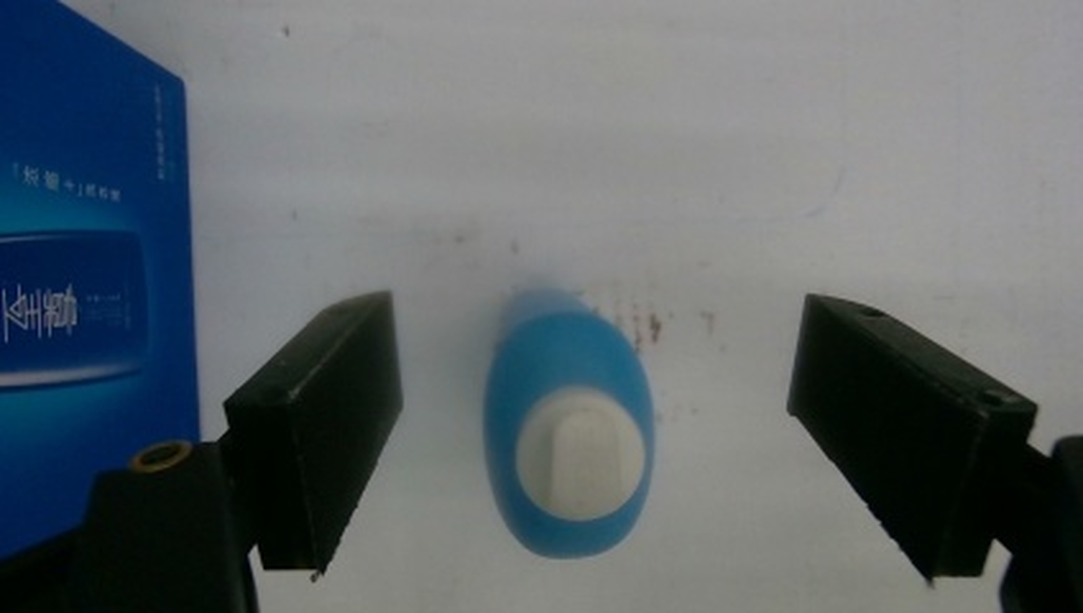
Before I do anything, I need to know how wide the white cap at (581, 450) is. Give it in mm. around 32 millimetres
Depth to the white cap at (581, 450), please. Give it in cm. around 13.1 centimetres
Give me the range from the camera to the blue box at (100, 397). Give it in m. around 0.240 metres
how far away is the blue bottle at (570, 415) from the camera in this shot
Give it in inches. around 5.2 inches
